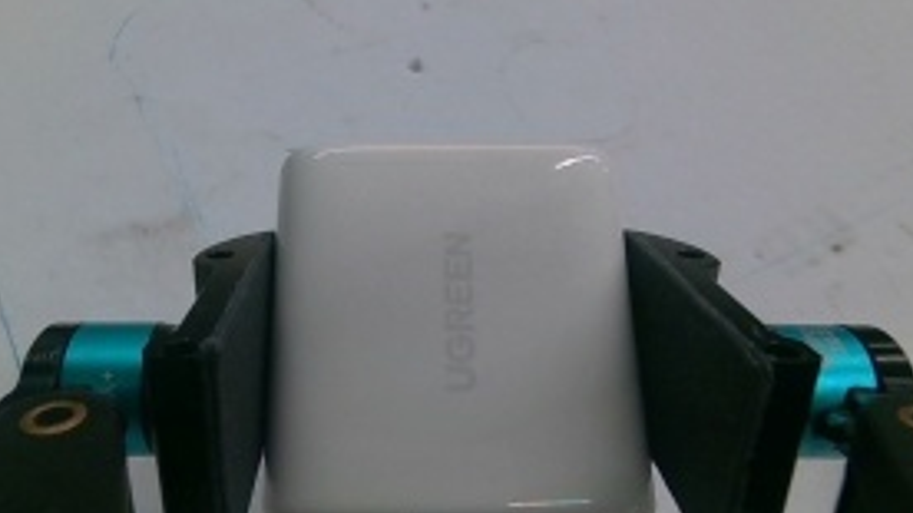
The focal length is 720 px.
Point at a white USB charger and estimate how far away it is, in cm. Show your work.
Pixel: (458, 402)
Opposite edges: (276, 398), (636, 398)
Apparent size = 636 - 276 = 360 px
True size: about 4.9 cm
Depth = focal length * true size / apparent size = 720 * 4.9 / 360 = 9.8 cm
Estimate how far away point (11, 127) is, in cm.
20.9
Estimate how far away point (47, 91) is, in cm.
21.9
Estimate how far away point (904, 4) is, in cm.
32.5
